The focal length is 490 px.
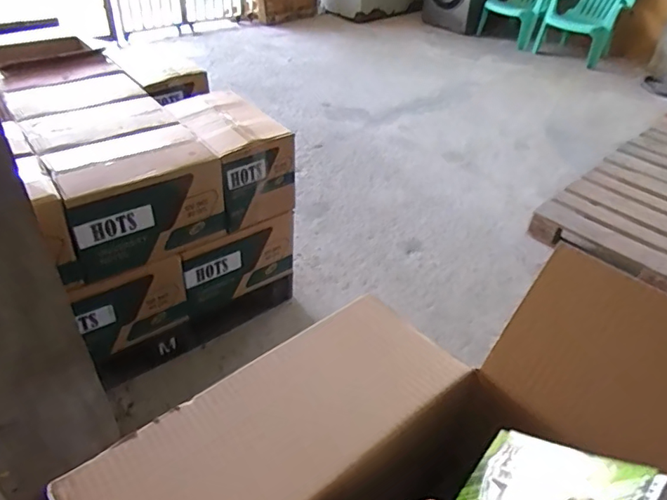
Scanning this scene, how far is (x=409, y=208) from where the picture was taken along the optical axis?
2.557 meters

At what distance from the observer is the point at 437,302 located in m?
2.034

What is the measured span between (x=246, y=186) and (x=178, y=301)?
44.2 centimetres

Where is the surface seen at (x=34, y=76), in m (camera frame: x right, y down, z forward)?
(-1.120, -0.653, 1.775)

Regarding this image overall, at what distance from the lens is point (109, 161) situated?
4.366 feet

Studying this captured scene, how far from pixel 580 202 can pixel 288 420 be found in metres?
2.362

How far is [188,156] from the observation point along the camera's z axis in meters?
1.404

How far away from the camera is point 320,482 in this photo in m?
0.451

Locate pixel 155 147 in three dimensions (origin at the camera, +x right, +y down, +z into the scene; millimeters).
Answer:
(-534, -307, 1437)

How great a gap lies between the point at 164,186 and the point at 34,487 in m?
0.821

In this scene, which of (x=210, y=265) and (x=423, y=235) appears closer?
(x=210, y=265)

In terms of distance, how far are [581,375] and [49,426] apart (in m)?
1.125

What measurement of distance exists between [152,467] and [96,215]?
3.148 feet

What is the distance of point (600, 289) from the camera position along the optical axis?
1.621 ft

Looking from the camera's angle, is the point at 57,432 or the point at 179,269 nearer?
the point at 57,432

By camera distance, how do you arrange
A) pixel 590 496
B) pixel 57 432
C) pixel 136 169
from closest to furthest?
pixel 590 496
pixel 57 432
pixel 136 169

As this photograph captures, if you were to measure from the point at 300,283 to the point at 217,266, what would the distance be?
21.55 inches

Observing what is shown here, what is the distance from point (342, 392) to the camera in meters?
0.526

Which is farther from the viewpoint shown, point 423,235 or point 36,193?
point 423,235

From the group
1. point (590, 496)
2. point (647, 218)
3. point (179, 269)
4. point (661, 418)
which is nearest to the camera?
point (590, 496)

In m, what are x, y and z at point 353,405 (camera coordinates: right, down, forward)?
(0.020, 0.162, 0.514)

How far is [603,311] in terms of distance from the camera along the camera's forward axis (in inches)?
19.45

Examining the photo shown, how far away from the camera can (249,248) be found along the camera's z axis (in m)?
1.696
